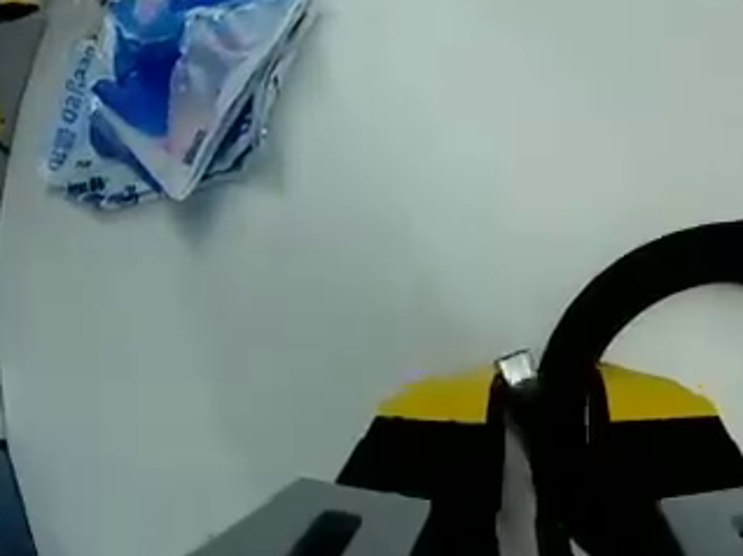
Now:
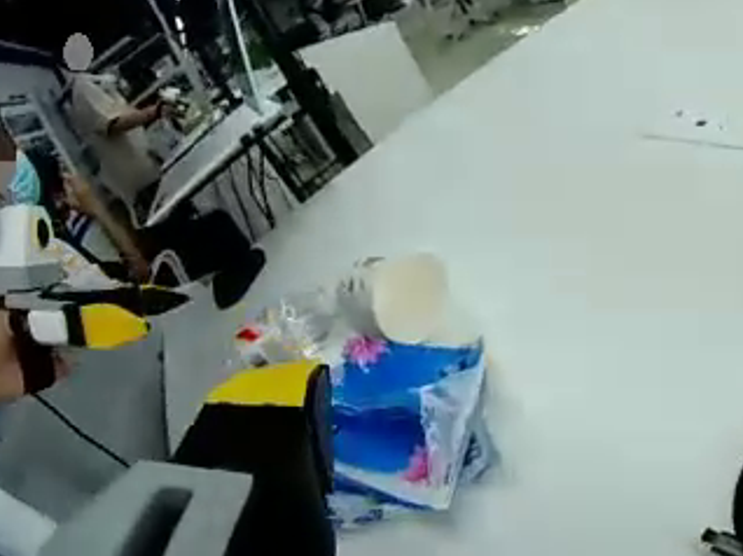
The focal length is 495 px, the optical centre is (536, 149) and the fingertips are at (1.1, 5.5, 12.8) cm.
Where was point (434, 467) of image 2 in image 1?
[179, 129]
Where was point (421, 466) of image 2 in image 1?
[166, 123]
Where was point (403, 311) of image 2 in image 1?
out of view
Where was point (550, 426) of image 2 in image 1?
[358, 120]
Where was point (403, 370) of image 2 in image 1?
[212, 2]
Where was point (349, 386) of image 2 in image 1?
[161, 21]
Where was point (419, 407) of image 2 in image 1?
[182, 39]
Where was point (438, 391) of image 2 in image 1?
[216, 22]
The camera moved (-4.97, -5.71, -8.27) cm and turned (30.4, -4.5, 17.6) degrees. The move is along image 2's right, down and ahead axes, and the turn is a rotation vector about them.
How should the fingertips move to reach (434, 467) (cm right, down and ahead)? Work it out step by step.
Match in image 1: (179, 129)
Lens distortion: too large to triangulate
Estimated depth ≈ 21.2 cm
Right of the camera ≈ -5.3 cm
Down from the camera ≈ 16.4 cm
Offset = (right, down, depth) - fingertips = (-5.3, 16.4, 21.2) - (1.1, 5.5, 12.8) = (-6.4, 10.9, 8.4) cm
Between the fingers? no
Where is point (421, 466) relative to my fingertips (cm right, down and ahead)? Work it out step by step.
Match in image 1: (166, 123)
Lens distortion: too large to triangulate
Estimated depth ≈ 22.8 cm
Right of the camera ≈ -6.4 cm
Down from the camera ≈ 17.6 cm
Offset = (right, down, depth) - fingertips = (-6.4, 17.6, 22.8) - (1.1, 5.5, 12.8) = (-7.5, 12.1, 10.0) cm
Between the fingers? no
